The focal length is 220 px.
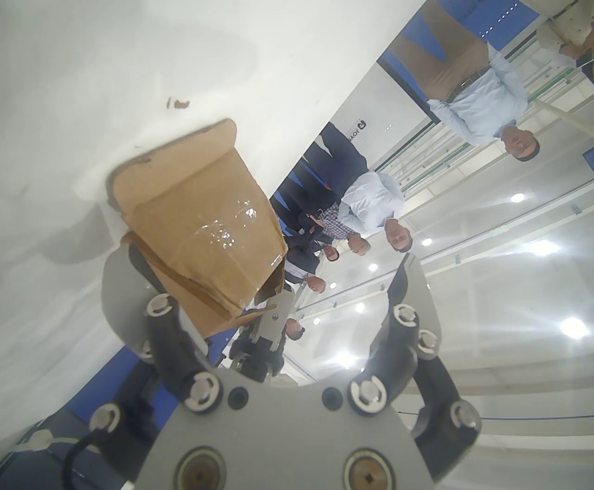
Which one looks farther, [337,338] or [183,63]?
[337,338]

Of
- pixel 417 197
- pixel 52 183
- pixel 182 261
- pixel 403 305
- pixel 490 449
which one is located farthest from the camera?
pixel 417 197

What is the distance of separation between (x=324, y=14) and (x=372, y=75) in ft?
9.251

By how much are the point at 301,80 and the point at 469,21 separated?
2.863m

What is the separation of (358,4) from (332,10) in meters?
0.041

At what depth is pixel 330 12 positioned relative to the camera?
0.392 ft

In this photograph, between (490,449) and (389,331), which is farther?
(490,449)

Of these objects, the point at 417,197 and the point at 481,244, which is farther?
the point at 417,197

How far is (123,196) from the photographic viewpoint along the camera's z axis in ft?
0.289

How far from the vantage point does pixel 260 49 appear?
9.7 centimetres

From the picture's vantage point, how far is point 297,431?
52 mm

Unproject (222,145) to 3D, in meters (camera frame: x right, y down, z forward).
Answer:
(-0.036, -0.055, 0.123)

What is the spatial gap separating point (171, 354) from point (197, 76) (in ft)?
0.322

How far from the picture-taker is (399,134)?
237.2cm

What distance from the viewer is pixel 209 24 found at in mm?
66

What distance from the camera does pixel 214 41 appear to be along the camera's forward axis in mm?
73

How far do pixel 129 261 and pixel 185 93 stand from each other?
2.77 inches

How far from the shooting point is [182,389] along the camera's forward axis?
63mm

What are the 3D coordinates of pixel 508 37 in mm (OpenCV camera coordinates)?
(1951, -1840, 1673)

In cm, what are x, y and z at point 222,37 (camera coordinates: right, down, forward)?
(-2.3, -7.3, 7.5)

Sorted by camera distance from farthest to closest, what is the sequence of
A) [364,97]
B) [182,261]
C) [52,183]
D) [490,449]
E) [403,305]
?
[490,449], [364,97], [182,261], [403,305], [52,183]

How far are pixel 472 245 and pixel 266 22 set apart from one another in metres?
4.481

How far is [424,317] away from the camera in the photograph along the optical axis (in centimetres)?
8.7
